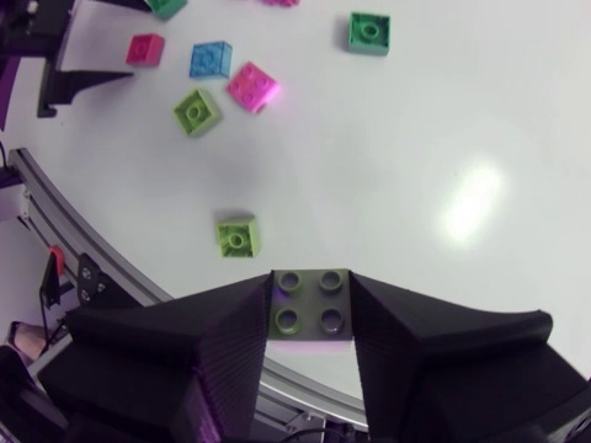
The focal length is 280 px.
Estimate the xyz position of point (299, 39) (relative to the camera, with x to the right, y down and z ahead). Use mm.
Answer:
(1, -153, 202)

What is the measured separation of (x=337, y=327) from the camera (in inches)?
3.64

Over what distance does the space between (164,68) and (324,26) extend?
161 mm

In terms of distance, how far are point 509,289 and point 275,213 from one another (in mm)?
253

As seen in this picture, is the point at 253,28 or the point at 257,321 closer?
the point at 257,321

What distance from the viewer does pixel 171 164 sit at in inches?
9.93

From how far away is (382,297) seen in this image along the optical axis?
0.229ft

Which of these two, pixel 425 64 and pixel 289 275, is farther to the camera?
pixel 425 64

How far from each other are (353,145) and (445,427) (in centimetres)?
21.3

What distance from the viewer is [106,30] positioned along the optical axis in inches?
8.90

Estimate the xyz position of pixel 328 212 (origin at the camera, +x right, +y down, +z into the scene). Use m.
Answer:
(0.028, -0.008, 0.237)

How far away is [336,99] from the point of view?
0.690 ft

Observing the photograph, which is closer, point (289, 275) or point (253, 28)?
point (289, 275)

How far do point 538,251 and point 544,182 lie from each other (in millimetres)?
73

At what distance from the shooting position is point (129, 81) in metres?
0.238

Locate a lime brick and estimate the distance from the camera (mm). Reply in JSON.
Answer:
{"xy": [309, 307], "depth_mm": 99}

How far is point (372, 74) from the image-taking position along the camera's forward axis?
0.199m

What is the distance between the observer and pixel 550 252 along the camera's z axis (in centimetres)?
20.4
